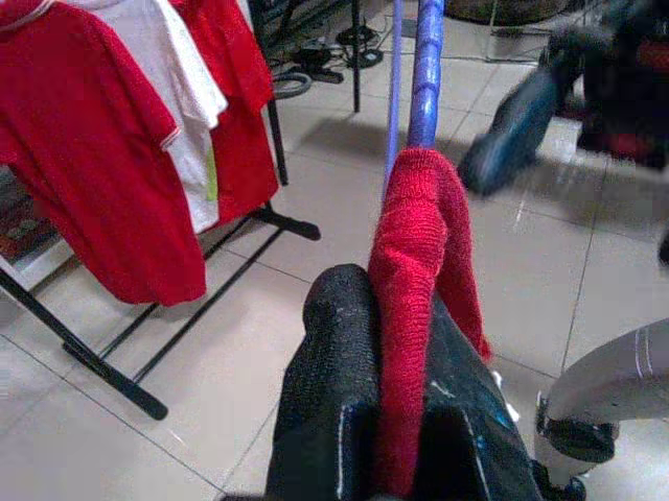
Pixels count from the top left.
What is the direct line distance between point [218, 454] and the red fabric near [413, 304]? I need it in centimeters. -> 98.7 cm
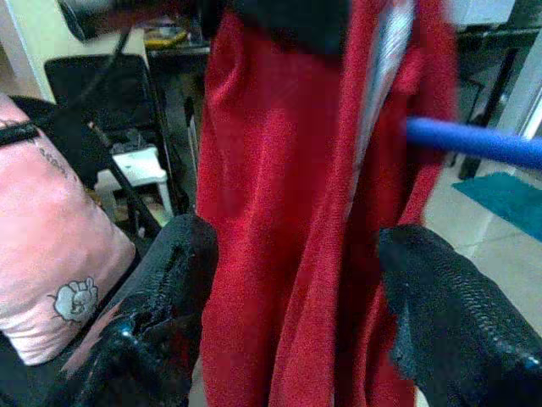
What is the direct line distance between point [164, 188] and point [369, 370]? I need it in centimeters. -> 124.7 cm
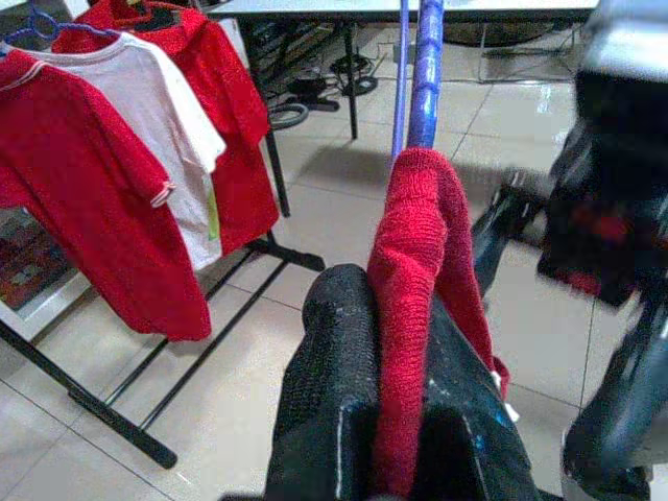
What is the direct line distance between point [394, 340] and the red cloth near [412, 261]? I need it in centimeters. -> 1.5 cm
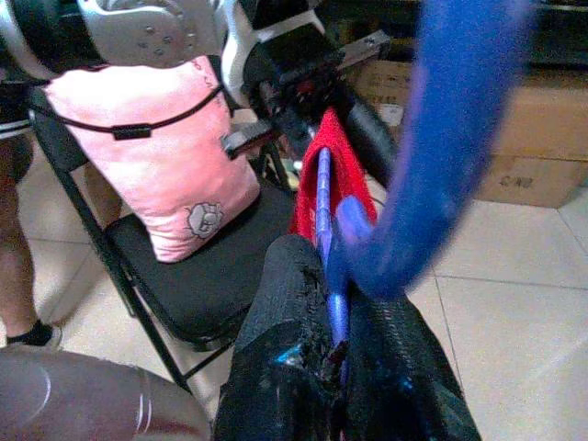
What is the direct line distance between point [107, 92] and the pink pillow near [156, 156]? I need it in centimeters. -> 12.4 cm
